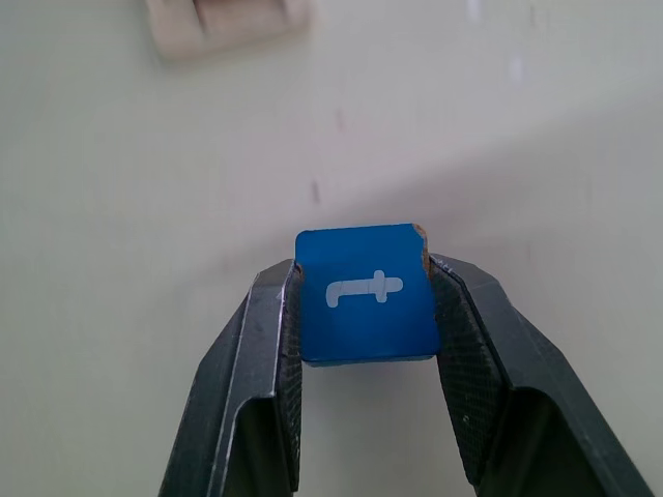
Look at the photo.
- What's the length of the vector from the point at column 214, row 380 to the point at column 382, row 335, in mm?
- approx 41 millimeters
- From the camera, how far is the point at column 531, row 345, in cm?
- 6.4 centimeters, roughly.
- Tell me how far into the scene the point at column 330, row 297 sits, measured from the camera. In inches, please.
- Somewhere near 3.8 inches.
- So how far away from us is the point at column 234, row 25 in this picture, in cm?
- It's about 16.5 centimeters away.
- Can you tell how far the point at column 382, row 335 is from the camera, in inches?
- About 3.6 inches from the camera.
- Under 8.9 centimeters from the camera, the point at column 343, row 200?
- nope
